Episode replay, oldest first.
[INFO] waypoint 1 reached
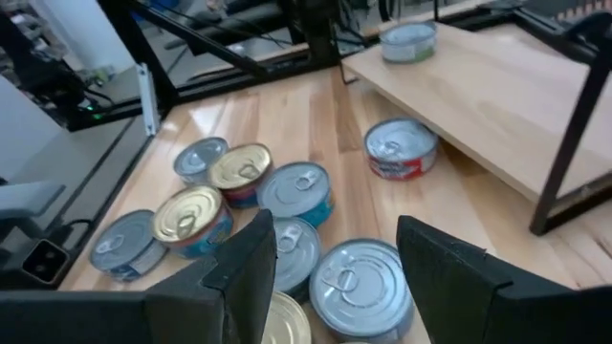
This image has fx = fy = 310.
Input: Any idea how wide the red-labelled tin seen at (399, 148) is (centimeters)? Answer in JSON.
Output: {"estimate_cm": 8.0}
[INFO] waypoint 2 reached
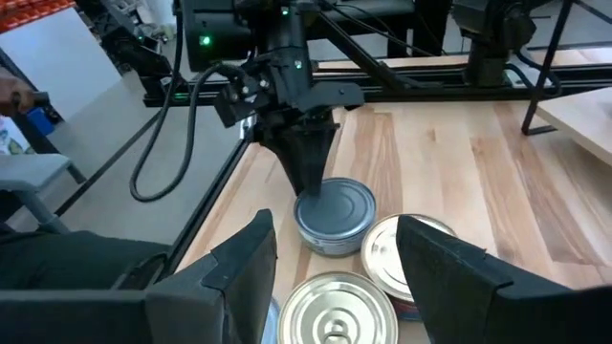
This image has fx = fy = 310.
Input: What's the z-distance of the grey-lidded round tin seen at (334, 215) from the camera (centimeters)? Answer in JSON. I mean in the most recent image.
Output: {"estimate_cm": 31.1}
